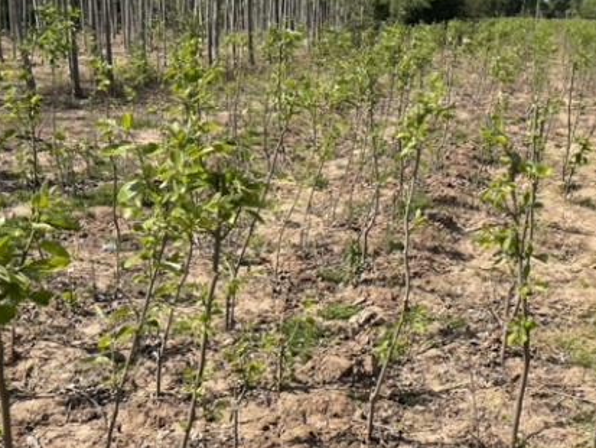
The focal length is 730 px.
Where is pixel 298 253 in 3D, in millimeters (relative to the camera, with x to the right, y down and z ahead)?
(8, 290, 7074)

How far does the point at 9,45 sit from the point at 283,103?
18999 mm

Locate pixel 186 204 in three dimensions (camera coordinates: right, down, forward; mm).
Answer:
(-356, -62, 2403)

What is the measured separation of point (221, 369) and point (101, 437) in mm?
991

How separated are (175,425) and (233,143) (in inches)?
94.3

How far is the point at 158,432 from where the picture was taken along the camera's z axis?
4.29 meters

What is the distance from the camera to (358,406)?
4.59m

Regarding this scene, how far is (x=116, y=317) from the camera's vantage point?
8.58ft

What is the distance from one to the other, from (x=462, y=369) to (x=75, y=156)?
695 centimetres

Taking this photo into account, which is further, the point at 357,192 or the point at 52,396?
the point at 357,192

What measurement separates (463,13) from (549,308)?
3451 cm

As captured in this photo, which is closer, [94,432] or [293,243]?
[94,432]

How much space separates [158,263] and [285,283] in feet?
13.0

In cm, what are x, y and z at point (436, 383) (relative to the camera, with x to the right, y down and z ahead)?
(96, 111, 494)

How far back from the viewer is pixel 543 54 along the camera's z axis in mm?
15941

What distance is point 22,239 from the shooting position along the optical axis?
6.40 ft

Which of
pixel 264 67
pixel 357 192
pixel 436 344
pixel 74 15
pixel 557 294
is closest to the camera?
pixel 436 344

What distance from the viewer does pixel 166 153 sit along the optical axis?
2.53m

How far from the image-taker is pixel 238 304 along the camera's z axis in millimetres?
6059

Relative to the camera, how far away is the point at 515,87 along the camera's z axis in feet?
61.1

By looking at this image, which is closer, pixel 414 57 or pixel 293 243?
pixel 293 243

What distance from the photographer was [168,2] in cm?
2924

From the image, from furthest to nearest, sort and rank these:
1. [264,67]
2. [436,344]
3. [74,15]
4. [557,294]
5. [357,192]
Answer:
[264,67] > [74,15] > [357,192] > [557,294] > [436,344]
